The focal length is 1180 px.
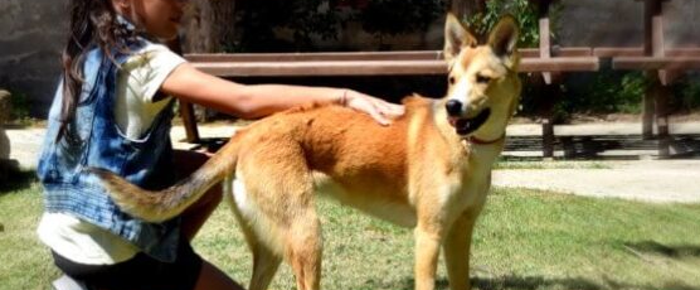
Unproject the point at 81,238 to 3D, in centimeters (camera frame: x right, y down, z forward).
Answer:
(-75, 26, 327)

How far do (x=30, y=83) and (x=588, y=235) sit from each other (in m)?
6.17

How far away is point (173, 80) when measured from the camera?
10.2 feet

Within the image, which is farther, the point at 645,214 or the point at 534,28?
the point at 534,28

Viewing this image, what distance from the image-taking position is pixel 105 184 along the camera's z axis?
301 centimetres

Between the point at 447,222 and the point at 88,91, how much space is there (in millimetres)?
1037

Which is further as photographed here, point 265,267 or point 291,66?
point 291,66

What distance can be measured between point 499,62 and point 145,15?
98cm

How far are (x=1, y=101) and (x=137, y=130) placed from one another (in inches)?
143

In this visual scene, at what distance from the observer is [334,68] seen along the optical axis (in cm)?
700

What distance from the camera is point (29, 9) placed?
9.73m

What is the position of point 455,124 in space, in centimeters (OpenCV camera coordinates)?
(27, -5, 312)

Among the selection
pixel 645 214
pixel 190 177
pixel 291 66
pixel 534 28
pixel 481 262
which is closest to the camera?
pixel 190 177

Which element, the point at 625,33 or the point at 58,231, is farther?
the point at 625,33

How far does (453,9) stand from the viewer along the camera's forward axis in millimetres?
8675

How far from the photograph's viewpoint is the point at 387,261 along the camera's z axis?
14.8 ft

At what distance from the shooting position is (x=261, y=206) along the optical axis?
3.15 metres

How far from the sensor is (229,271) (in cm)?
436

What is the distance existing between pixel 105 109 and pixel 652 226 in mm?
2725

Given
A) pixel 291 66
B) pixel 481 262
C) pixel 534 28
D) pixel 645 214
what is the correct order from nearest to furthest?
pixel 481 262 → pixel 645 214 → pixel 291 66 → pixel 534 28

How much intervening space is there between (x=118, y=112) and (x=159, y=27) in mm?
276

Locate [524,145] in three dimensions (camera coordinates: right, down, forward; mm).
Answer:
(1143, 4, 7847)

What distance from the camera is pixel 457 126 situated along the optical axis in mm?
3111
